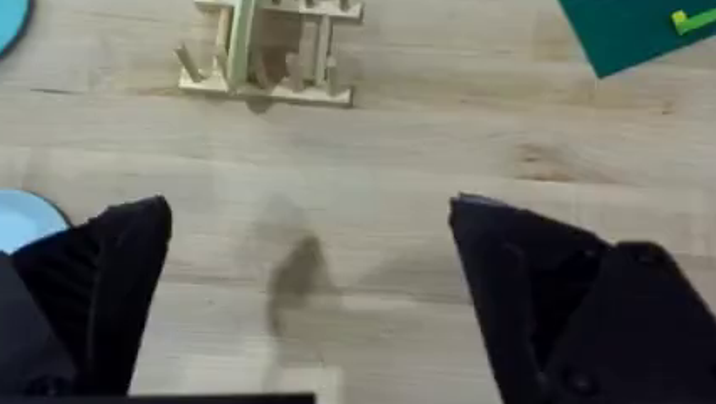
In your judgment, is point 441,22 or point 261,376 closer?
point 261,376

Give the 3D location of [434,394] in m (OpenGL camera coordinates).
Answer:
(0.050, -0.128, -0.425)

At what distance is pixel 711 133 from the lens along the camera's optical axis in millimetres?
459

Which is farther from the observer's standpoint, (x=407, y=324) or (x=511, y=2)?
(x=511, y=2)

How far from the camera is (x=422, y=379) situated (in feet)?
1.398

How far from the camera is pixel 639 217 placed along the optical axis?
0.448 metres

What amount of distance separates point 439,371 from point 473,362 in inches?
0.92

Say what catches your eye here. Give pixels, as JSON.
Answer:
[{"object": "rack", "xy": [266, 34]}]

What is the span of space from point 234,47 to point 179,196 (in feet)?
0.442

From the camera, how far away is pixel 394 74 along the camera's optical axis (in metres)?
0.459

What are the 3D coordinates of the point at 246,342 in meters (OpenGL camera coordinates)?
(-0.077, -0.097, -0.425)

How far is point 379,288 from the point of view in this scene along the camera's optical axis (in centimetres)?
43.5

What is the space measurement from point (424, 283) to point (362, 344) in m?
0.060

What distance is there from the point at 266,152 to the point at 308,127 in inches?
1.43

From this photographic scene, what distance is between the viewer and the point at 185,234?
0.435m

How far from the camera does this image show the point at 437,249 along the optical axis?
44.0 cm

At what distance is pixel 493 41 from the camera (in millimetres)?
466
